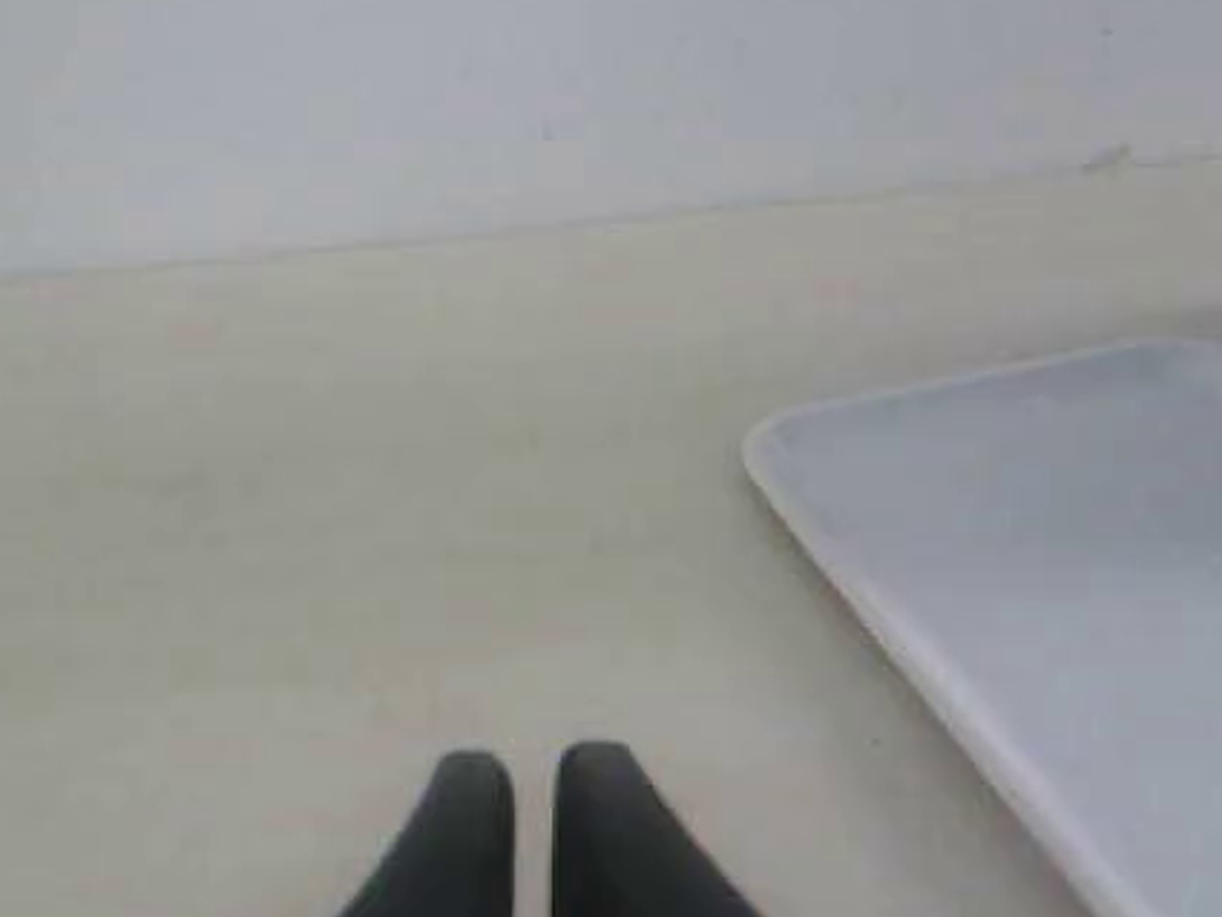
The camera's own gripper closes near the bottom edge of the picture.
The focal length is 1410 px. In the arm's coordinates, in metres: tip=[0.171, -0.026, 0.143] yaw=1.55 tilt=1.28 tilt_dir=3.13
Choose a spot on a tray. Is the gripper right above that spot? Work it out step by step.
Tray: pixel (1186, 645)
Going straight down, the gripper lands: below the picture
Error right in the picture ≈ 0.175 m
Error up in the picture ≈ 0.225 m
Picture right, in the arm's axes = (cos(yaw), sin(yaw)) = (cos(1.55), sin(1.55)) = (0.021, 1.000)
Picture up, in the arm's axes = (-sin(yaw), cos(yaw)) = (-1.000, 0.021)
Move = error right · picture right + error up · picture up = 0.175 · (0.021, 1.000) + 0.225 · (-1.000, 0.021) = (-0.221, 0.180) m
Target = tip + move = (0.171, -0.026) + (-0.221, 0.180) = (-0.050, 0.154) m
Distance to move = √((-0.221)² + 0.180²) = 0.285 m
Lined up (within 0.02 m)? 0.285 ≥ 0.02, so no
